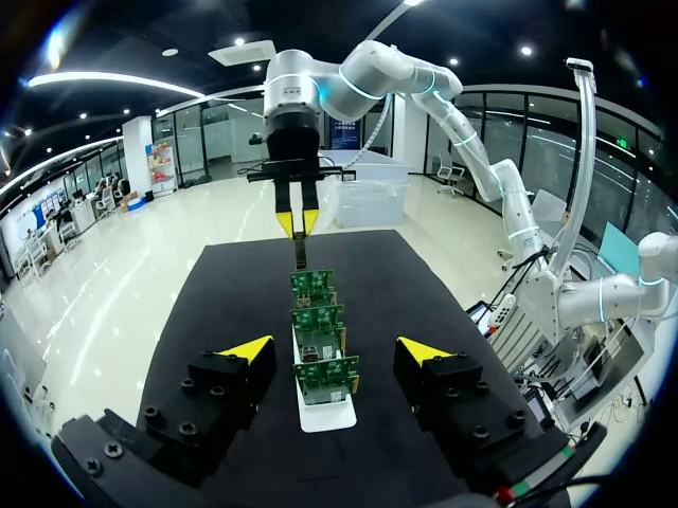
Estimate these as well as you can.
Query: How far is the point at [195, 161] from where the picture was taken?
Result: Approximately 4.361 m.
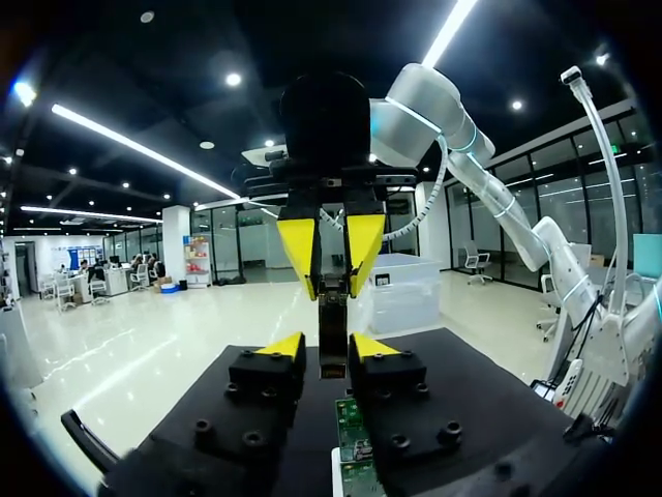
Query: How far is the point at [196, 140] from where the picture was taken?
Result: Approximately 2.468 m.
